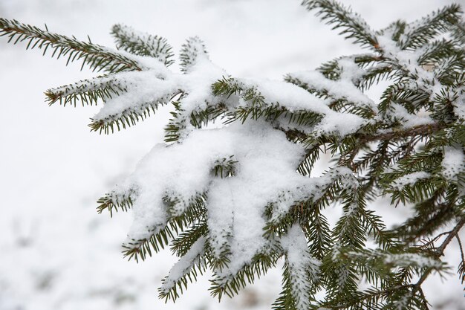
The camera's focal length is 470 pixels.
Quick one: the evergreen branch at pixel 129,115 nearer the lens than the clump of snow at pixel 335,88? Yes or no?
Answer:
Yes
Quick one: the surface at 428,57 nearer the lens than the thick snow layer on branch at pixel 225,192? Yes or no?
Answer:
No
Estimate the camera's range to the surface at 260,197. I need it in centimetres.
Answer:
Roughly 51.0 cm
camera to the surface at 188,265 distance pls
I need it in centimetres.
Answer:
Roughly 50.1 cm
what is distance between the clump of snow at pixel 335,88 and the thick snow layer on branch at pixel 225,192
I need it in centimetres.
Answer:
Roughly 22.6 cm
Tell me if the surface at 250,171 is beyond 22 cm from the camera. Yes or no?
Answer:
Yes
